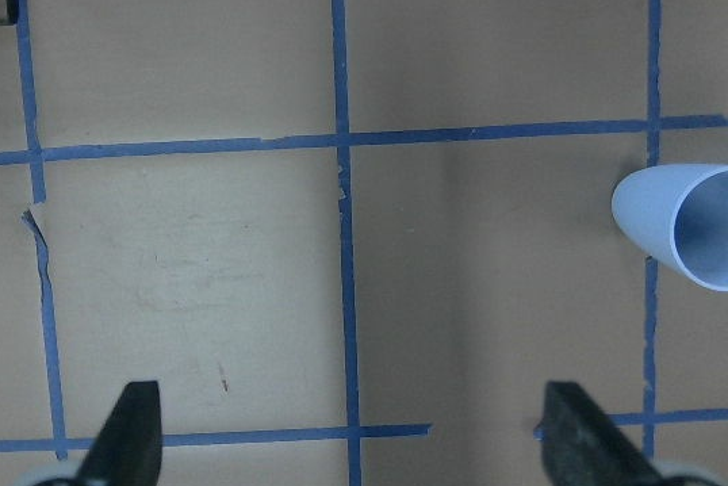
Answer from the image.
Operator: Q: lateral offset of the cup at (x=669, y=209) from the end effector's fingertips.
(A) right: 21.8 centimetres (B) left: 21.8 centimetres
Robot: A
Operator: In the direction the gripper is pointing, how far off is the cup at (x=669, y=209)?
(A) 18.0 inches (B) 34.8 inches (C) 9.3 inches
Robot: C
